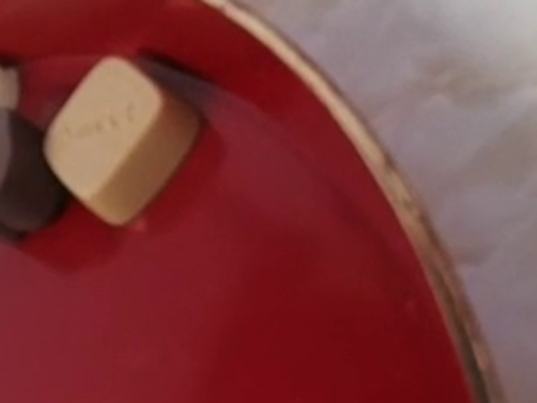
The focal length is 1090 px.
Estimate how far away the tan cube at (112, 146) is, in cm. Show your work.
Actual size ≈ 2.5 cm
Edges: (74, 195), (161, 85)
Size in pixels = √((161 - 74)² + (195 - 85)²) = 140 px
Distance from the camera = focal length × actual size / size in pixels = 1090 × 2.5 / 140 = 19.5 cm
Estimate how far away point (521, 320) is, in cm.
14.7
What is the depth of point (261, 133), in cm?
18.2
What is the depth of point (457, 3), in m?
0.17
